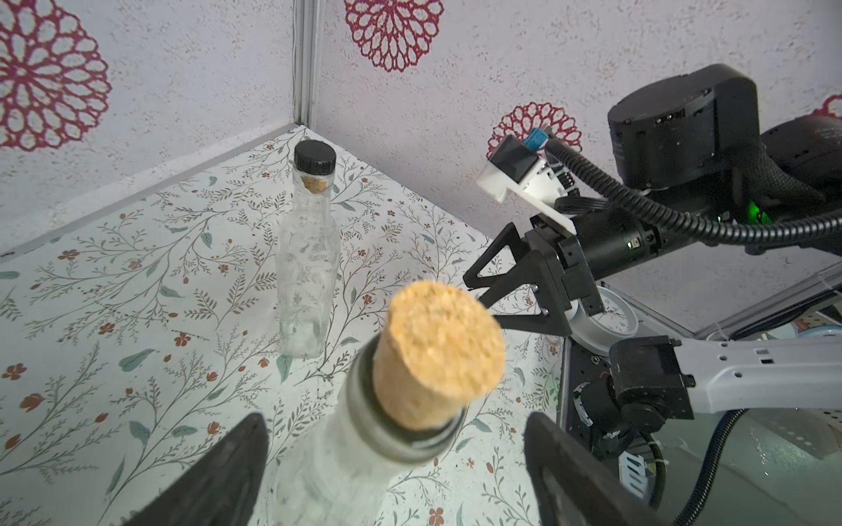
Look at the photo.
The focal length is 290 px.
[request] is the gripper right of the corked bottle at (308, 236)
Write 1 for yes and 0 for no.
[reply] 1
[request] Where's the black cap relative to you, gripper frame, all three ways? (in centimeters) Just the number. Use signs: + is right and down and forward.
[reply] -5.9, -5.7, +14.9
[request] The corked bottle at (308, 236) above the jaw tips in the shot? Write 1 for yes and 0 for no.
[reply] 1
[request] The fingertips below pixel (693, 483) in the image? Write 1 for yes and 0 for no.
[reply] 0
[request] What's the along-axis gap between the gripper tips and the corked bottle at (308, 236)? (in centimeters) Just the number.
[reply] 15.8
